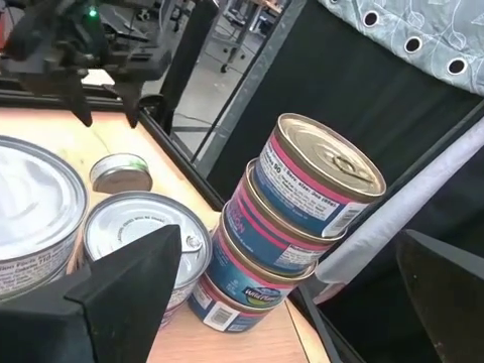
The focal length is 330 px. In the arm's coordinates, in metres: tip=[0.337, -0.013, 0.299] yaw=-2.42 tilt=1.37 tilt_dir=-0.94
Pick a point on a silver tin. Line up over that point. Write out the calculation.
Silver tin: at (12, 193)
Spot straight below the gripper: (211, 355)
Offset right in the picture ≈ -0.113 m
Offset up in the picture ≈ 0.046 m
Picture right, in the arm's axes = (cos(yaw), sin(yaw)) = (cos(-2.42), sin(-2.42)) = (-0.751, -0.661)
Picture up, in the arm's axes = (-sin(yaw), cos(yaw)) = (0.661, -0.751)
Move = offset right · picture right + offset up · picture up = -0.113 · (-0.751, -0.661) + 0.046 · (0.661, -0.751) = (0.115, 0.040) m
Target = tip + move = (0.337, -0.013) + (0.115, 0.040) = (0.452, 0.027) m
Distance to move = √(0.115² + 0.040²) = 0.122 m
Lined up already (within 0.02 m)? 0.122 ≥ 0.02, so no
